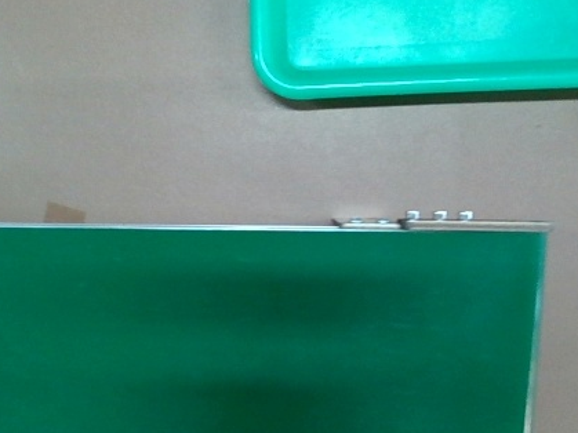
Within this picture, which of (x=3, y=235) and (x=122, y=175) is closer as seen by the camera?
(x=3, y=235)

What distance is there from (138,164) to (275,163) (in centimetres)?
9.4

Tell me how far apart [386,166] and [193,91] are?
138mm

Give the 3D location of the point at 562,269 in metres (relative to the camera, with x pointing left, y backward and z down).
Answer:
(-0.181, -0.356, 0.036)

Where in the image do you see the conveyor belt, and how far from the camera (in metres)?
(185,342), 0.299 metres

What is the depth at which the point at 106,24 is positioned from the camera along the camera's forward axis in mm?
364

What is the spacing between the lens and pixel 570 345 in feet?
1.173

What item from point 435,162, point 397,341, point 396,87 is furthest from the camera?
point 435,162

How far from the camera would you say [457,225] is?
11.40 inches

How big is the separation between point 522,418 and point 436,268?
0.101 metres

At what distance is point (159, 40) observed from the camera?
36.2 cm

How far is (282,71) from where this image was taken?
342mm

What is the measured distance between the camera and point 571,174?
35.2 centimetres

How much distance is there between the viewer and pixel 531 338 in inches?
11.58

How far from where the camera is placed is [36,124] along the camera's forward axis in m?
0.371

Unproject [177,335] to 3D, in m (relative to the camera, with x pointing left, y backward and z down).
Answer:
(0.064, -0.299, 0.068)

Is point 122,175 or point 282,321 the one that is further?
point 122,175

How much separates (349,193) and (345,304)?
92 millimetres
